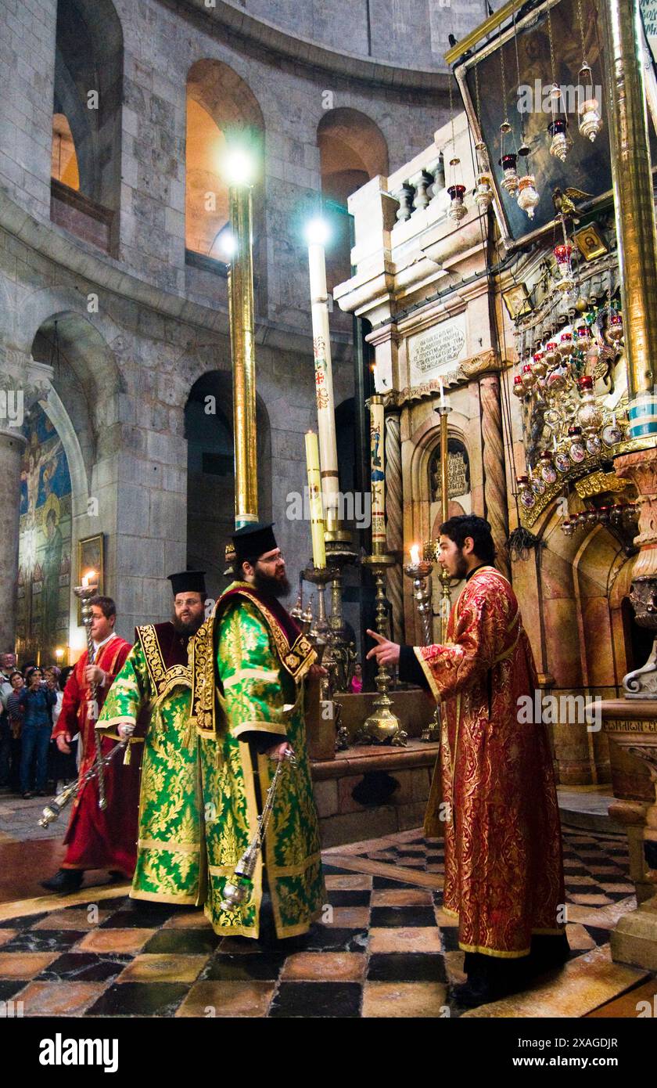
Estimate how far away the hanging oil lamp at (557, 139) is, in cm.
530.9
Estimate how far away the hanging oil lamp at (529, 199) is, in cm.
550.8
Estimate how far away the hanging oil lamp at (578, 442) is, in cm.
642.6
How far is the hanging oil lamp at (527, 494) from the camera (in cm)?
734.8
